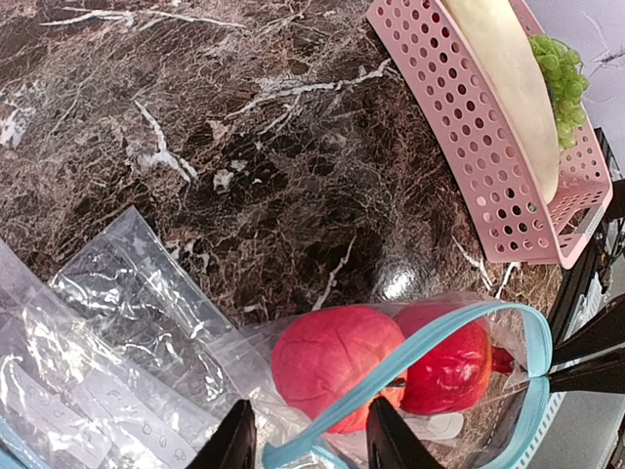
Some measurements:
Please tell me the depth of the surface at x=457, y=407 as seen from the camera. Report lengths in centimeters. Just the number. 15.5
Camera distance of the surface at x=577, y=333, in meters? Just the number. 0.123
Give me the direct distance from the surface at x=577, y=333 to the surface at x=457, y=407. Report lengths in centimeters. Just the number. 7.6
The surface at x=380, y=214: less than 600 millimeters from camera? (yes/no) yes
